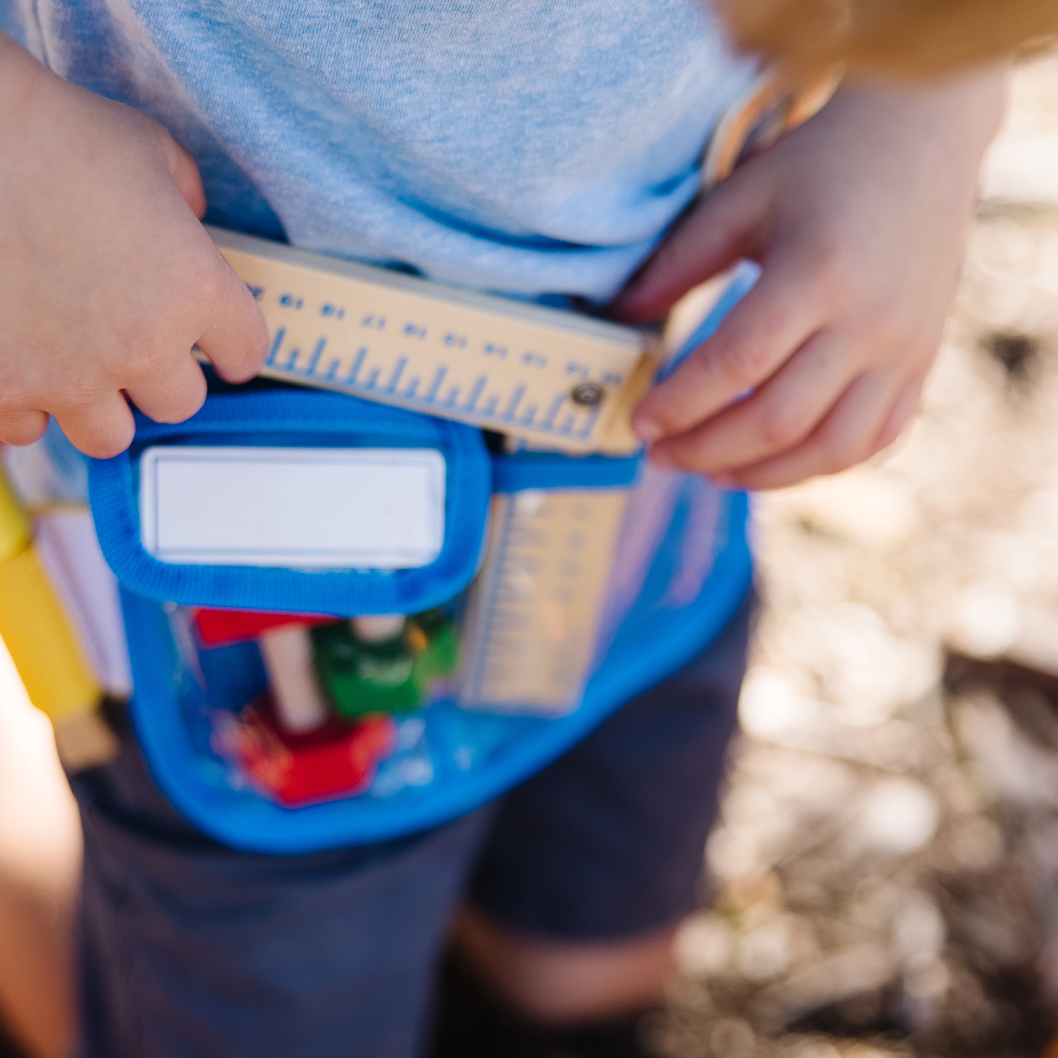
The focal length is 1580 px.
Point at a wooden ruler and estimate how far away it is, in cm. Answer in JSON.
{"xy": [446, 348], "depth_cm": 37.9}
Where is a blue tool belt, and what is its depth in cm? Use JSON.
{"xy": [426, 614], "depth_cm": 44.0}
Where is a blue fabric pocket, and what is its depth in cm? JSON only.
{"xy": [296, 433], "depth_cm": 37.8}
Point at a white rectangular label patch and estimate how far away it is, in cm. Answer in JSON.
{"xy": [294, 507], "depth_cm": 36.7}
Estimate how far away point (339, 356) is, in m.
0.38
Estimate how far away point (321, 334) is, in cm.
37.4
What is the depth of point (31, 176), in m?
0.32
